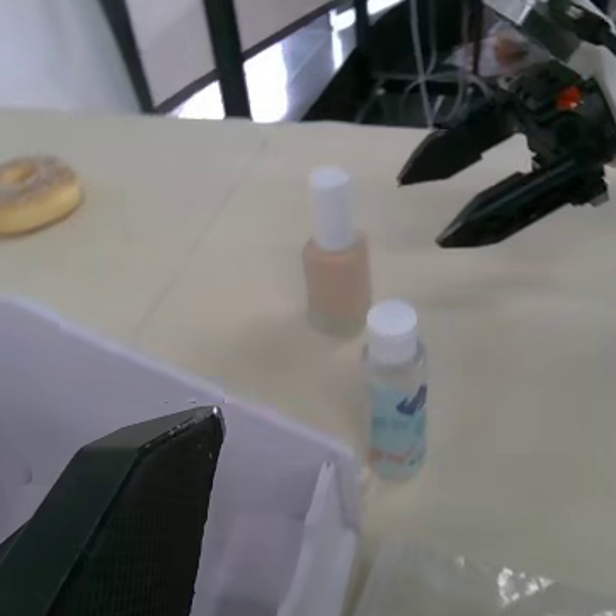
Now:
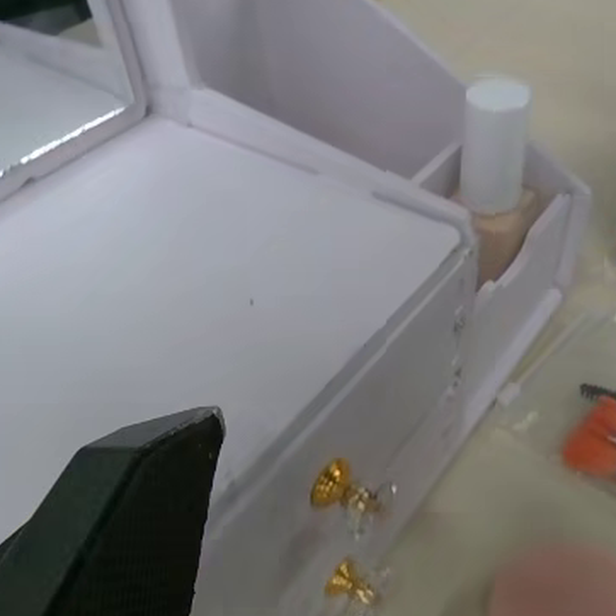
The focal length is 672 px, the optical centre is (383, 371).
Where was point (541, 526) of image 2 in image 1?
out of view
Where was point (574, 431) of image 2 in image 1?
out of view
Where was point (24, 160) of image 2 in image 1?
out of view
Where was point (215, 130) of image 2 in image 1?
out of view
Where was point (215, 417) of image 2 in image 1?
on the gripper
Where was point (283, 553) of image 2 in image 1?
out of view
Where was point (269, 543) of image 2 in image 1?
out of view
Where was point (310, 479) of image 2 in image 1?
out of view
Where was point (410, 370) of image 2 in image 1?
out of view
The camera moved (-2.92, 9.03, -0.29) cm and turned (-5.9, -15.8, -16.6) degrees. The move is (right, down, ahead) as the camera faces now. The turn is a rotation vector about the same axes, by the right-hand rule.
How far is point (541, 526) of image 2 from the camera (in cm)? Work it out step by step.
In image 1: out of view, so can't triangulate
Estimated depth ≈ 25.7 cm
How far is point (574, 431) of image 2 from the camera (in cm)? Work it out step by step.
In image 1: out of view, so can't triangulate
Estimated depth ≈ 28.4 cm
